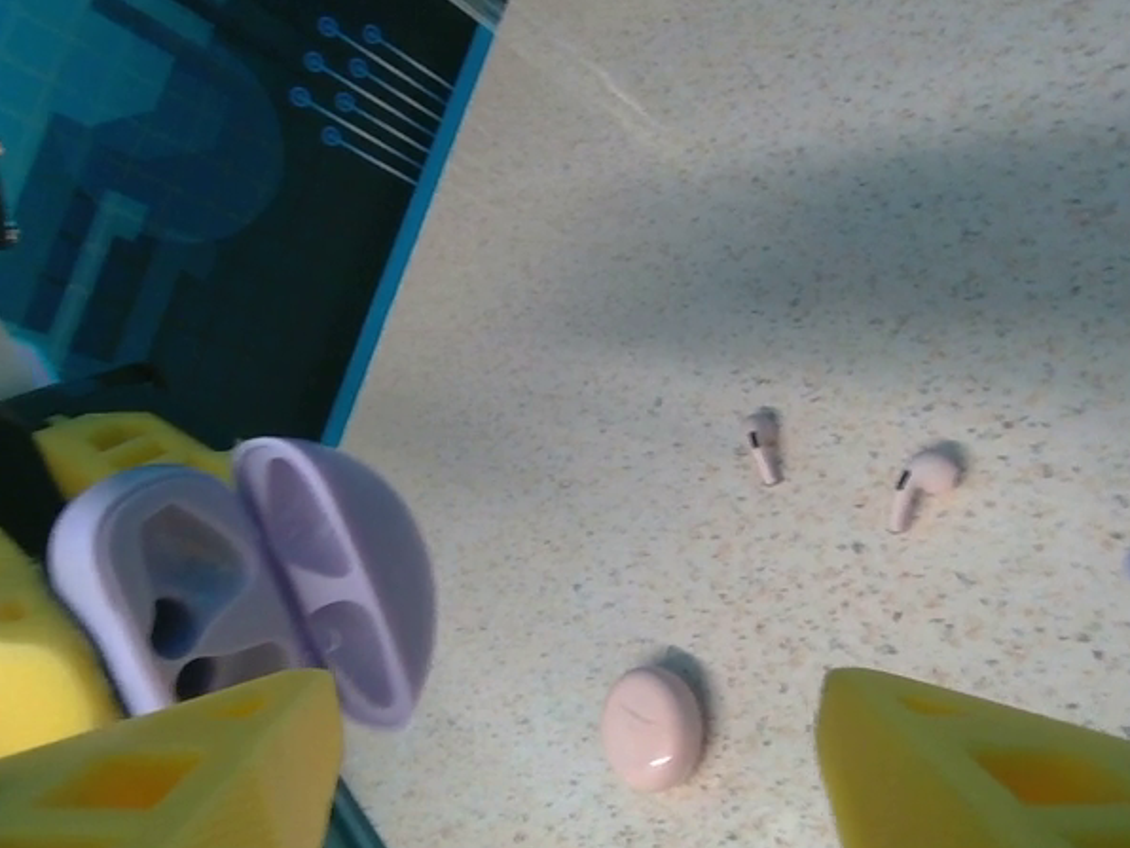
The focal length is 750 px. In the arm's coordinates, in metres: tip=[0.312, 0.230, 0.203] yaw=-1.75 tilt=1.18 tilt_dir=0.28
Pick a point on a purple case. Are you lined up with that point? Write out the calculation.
Purple case: pixel (207, 587)
Spot straight below the gripper: (1080, 780)
Offset right in the picture ≈ -0.034 m
Offset up in the picture ≈ 0.015 m
Picture right, in the arm's axes = (cos(yaw), sin(yaw)) = (cos(-1.75), sin(-1.75)) = (-0.178, -0.984)
Picture up, in the arm's axes = (-sin(yaw), cos(yaw)) = (0.984, -0.178)
Move = offset right × picture right + offset up × picture up = -0.034 × (-0.178, -0.984) + 0.015 × (0.984, -0.178) = (0.021, 0.031) m
Target = tip + move = (0.312, 0.230) + (0.021, 0.031) = (0.333, 0.261) m
Distance to move = √(0.021² + 0.031²) = 0.037 m
Lined up (within 0.02 m)? 0.037 ≥ 0.02, so no
